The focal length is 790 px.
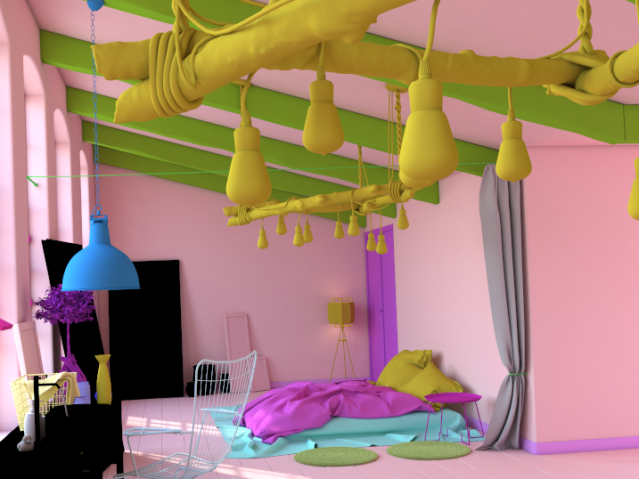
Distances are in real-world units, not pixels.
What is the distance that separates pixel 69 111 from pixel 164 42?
793 centimetres

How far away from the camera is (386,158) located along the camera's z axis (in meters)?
9.40

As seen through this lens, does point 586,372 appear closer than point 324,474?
No

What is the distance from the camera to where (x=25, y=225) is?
19.8 feet

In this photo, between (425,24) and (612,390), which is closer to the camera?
(425,24)

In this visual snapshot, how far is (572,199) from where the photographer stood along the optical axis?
306 inches

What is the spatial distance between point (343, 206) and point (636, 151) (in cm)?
290

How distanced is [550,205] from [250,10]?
3.68 m

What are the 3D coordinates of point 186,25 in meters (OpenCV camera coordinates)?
(-0.31, -0.50, 1.86)

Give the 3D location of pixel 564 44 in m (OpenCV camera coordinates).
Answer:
(1.57, -1.25, 5.21)

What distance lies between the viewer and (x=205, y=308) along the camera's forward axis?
13.0 meters

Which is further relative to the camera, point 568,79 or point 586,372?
point 586,372

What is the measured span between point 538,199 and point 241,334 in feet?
21.4

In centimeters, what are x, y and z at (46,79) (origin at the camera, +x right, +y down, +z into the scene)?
(-263, -154, 756)

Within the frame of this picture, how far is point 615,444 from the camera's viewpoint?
7.67 metres

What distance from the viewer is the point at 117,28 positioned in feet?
22.1

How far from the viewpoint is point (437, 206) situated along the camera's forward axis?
10.1 m

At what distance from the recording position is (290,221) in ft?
43.8

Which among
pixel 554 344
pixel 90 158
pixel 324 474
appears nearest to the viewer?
pixel 324 474

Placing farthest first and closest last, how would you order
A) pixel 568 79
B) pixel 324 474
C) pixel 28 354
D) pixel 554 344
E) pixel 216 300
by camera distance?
1. pixel 216 300
2. pixel 554 344
3. pixel 324 474
4. pixel 28 354
5. pixel 568 79

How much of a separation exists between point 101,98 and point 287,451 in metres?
4.61

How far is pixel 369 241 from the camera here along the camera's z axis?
25.3 feet

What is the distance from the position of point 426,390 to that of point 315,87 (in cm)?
762
